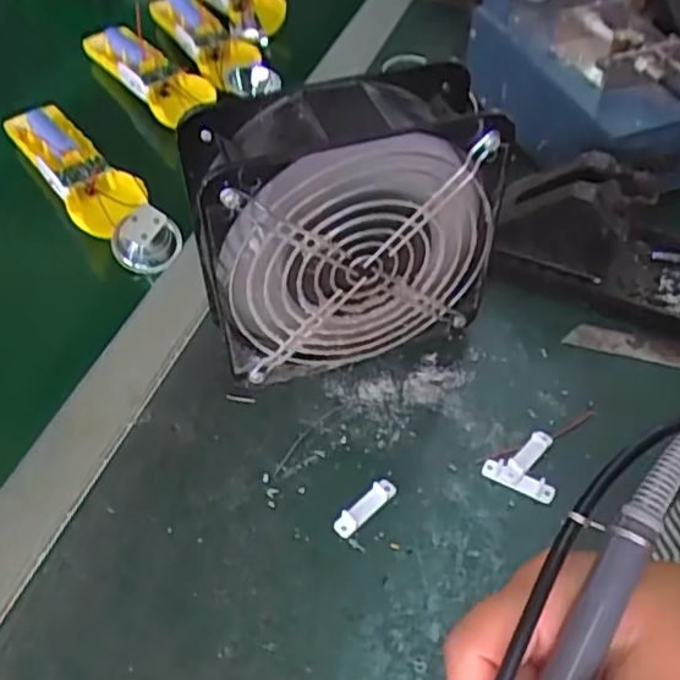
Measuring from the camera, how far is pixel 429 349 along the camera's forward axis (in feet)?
1.416

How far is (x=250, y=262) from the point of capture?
0.342 m

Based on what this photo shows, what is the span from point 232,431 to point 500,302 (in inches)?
7.30

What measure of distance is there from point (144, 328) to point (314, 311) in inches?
4.72

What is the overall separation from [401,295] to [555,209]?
11.6cm

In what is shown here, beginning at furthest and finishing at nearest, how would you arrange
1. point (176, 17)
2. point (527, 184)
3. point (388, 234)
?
point (176, 17) > point (527, 184) > point (388, 234)

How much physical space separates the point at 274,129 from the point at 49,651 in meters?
0.253

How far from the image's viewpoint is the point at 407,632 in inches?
12.90

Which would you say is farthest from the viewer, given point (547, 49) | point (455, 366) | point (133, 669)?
point (547, 49)

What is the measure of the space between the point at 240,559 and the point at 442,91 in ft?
0.819

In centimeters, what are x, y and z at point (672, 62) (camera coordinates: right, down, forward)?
(22.0, -18.4, 48.8)

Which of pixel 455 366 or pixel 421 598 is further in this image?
pixel 455 366

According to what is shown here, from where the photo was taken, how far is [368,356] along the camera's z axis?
425 mm

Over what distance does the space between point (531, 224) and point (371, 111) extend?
0.535ft

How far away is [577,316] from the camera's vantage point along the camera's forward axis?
0.451m

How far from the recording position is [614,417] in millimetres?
406

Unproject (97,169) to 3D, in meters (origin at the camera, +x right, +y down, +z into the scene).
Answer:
(-0.172, -0.121, 0.520)

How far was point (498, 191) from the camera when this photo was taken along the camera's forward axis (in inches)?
14.38

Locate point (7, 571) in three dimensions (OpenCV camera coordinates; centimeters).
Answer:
(-15.6, 10.9, 34.4)

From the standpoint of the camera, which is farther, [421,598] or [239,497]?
[239,497]

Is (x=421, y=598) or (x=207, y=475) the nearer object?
(x=421, y=598)

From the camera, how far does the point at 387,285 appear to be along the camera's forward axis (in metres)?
0.384

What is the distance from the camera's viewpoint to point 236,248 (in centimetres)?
33.4
